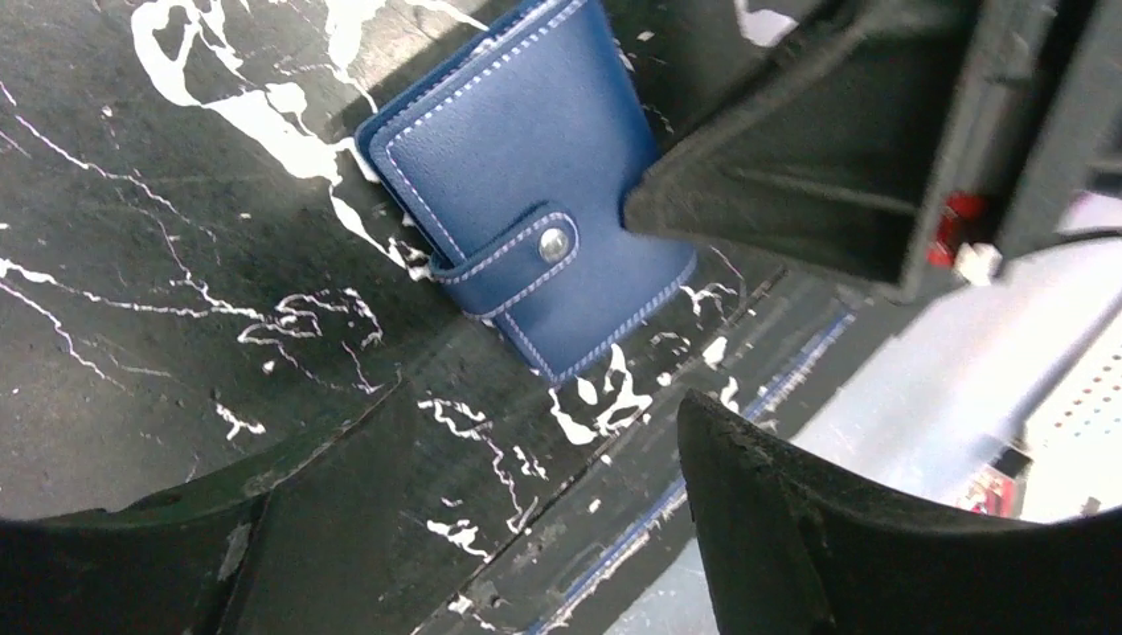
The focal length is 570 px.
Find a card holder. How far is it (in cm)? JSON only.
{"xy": [508, 148], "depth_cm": 15.0}
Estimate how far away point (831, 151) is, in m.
0.139
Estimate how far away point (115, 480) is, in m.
0.155
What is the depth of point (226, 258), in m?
0.145
